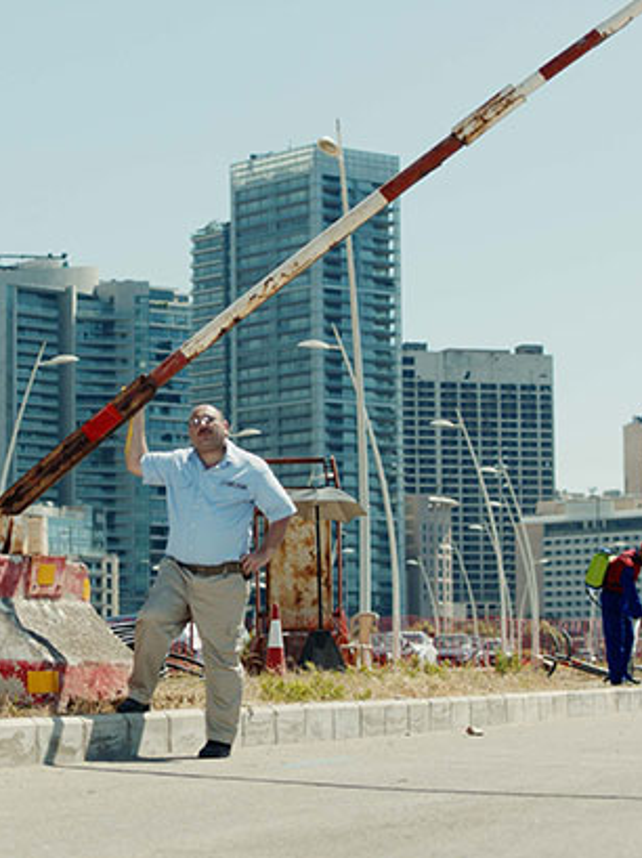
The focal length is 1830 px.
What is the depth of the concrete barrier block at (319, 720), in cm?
1143.8
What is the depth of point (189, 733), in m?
10.320
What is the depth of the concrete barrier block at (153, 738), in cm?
1004.7
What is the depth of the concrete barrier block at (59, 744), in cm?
933.6
